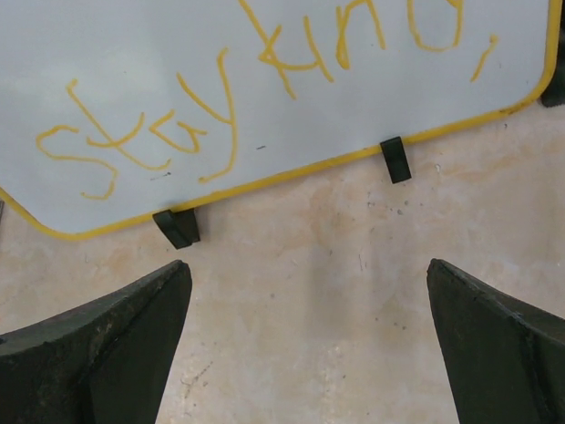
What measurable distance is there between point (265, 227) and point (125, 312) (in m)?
0.19

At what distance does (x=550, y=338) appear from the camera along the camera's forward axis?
0.232 ft

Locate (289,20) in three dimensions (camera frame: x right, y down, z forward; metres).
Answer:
(0.004, -0.095, 0.195)

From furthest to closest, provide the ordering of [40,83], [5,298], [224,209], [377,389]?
[5,298] → [224,209] → [377,389] → [40,83]

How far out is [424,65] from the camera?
0.680 feet

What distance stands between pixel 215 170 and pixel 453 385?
18.7cm

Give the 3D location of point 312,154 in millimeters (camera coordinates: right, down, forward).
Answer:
(19, -36, 247)

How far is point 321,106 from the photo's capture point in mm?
225

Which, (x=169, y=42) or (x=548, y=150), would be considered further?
(x=548, y=150)

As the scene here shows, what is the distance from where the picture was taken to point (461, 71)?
0.684 ft

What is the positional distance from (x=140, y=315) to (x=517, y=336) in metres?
0.09

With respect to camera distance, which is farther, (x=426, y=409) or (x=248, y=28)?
(x=426, y=409)

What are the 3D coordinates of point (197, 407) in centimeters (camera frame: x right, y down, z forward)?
(-5.9, 13.6, 28.0)

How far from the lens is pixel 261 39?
202mm

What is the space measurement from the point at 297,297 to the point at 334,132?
0.11 metres

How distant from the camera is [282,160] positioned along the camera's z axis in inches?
9.84

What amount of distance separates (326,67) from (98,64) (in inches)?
4.67

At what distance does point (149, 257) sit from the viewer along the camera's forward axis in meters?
0.31

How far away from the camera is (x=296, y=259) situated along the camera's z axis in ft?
0.91

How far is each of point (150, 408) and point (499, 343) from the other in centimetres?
9.5

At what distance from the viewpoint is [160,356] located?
12.2 centimetres

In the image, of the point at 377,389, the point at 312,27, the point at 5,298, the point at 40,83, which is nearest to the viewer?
the point at 312,27
